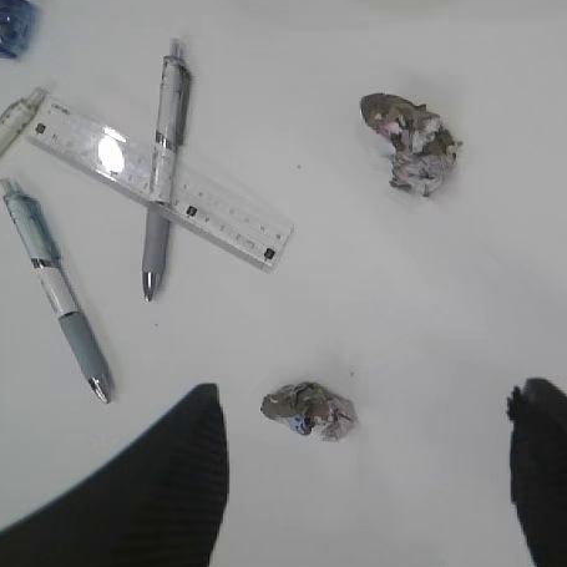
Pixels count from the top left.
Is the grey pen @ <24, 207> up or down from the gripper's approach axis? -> down
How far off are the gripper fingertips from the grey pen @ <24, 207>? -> 33 cm
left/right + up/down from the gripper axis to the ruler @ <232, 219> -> left by 7 cm / down by 4 cm
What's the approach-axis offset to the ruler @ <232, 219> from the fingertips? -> 23 cm
